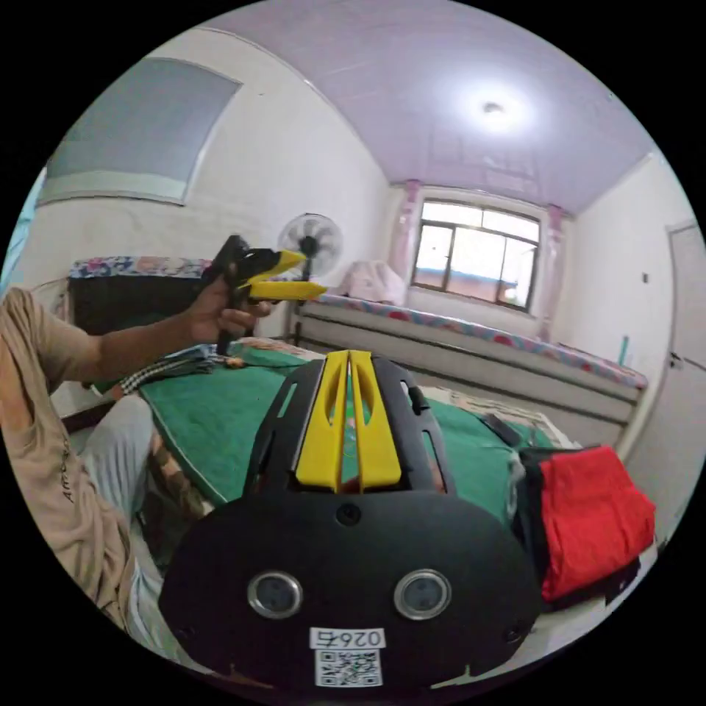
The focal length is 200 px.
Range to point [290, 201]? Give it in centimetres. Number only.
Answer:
167
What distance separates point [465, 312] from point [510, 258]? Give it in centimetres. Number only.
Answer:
133
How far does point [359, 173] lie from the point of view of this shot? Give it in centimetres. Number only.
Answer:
237
